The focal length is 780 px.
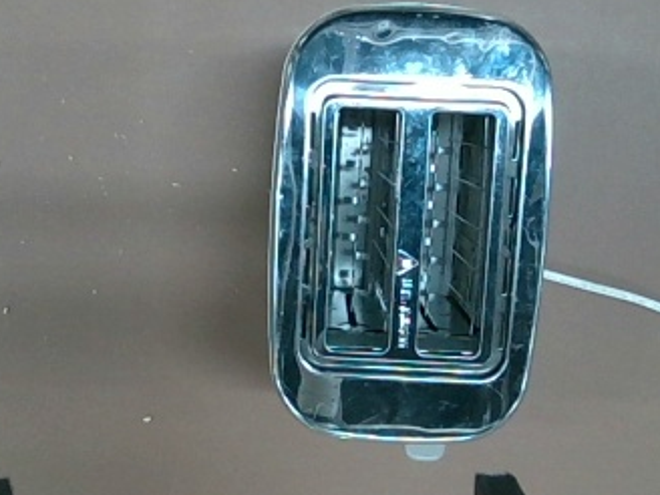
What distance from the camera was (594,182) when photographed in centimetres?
61.6

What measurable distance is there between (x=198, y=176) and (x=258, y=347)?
146mm

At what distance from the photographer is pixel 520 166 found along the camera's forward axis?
435mm

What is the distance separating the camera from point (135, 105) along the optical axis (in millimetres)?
603

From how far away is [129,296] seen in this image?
24.69 inches

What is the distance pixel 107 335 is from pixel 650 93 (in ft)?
1.543

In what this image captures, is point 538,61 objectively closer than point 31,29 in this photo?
Yes

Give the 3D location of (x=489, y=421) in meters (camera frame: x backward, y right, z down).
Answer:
(-0.459, 0.092, 0.100)

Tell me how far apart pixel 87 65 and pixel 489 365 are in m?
0.379

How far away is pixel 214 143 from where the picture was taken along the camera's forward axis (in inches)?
23.94

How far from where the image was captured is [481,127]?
0.438 metres

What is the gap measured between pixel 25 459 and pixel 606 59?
1.873ft

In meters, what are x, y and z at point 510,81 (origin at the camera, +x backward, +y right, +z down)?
(-0.424, 0.098, -0.091)

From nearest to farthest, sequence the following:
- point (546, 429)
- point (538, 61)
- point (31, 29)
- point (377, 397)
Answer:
point (538, 61), point (377, 397), point (31, 29), point (546, 429)

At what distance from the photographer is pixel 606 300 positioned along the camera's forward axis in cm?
63.1

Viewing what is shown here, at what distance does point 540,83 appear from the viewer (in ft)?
1.398

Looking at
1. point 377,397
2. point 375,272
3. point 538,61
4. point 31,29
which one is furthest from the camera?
point 31,29

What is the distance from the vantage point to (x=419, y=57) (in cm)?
42.1

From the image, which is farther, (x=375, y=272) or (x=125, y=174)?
(x=125, y=174)

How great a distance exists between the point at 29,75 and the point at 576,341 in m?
0.484

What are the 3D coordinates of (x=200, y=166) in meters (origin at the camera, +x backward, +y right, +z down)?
(-0.611, -0.103, -0.065)

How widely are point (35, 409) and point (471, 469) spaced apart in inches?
14.33
